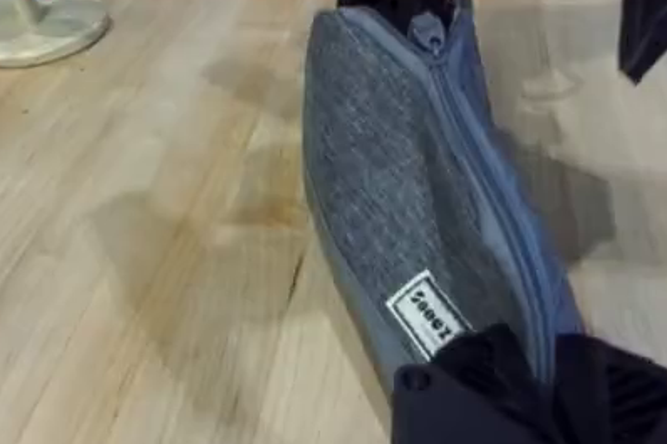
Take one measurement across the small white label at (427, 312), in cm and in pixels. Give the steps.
True size ≈ 2.0 cm
Edges: (404, 330), (447, 298)
Apparent size = √((447 − 404)² + (330 − 298)²) = 54 px
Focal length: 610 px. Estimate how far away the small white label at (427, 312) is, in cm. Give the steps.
Depth = focal length × true size ÷ apparent size = 610 × 2.0 ÷ 54 = 22.6 cm
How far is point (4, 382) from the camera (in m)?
0.25
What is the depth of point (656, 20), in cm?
18.0
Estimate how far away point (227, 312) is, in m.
0.28
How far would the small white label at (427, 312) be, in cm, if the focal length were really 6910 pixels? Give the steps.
Depth = focal length × true size ÷ apparent size = 6910 × 2.0 ÷ 54 = 255.9 cm
